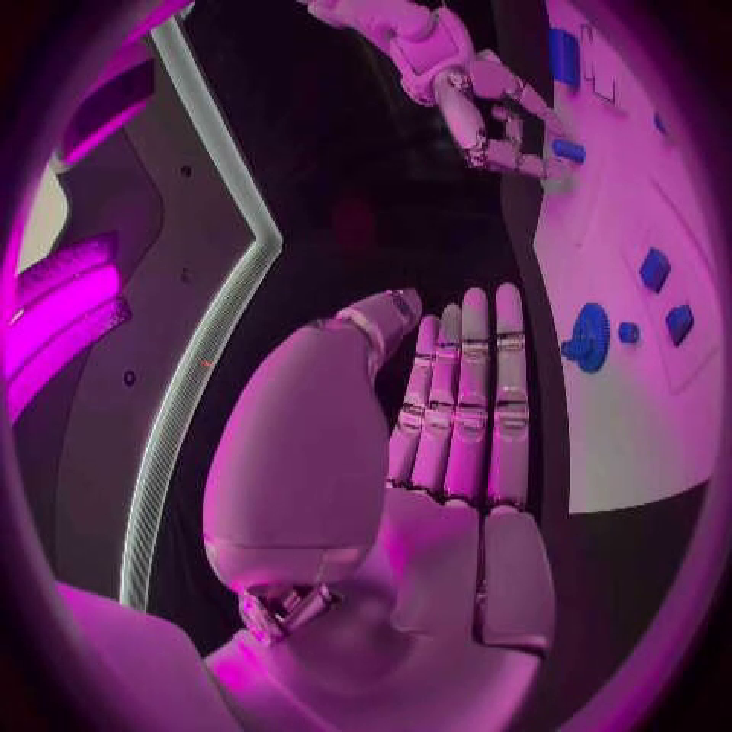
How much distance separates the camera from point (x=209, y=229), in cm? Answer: 110.7 cm
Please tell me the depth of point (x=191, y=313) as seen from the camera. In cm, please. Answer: 113.0 cm
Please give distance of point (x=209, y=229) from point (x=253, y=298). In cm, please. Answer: 56.0 cm
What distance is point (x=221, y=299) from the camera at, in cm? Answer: 129.0 cm
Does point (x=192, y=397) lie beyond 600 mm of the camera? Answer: yes
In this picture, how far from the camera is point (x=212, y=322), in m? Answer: 1.261 m
